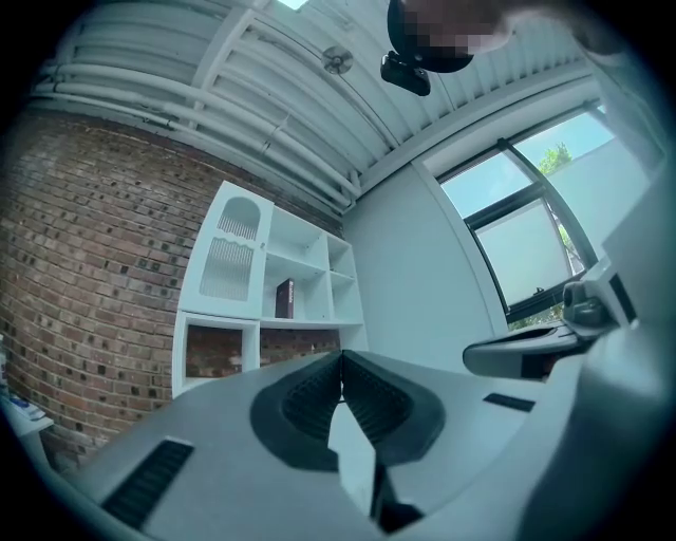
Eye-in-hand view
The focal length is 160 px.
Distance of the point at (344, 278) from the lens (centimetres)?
The point at (344, 278) sits about 113.8 centimetres away.

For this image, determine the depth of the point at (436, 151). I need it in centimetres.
Around 126.4 centimetres.

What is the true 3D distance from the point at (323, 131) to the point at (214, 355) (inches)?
About 80.3 inches.

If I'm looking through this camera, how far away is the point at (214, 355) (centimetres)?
Its depth is about 62.5 centimetres.

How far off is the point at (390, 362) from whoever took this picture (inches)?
Close to 3.3 inches.

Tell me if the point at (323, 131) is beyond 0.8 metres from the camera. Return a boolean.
True

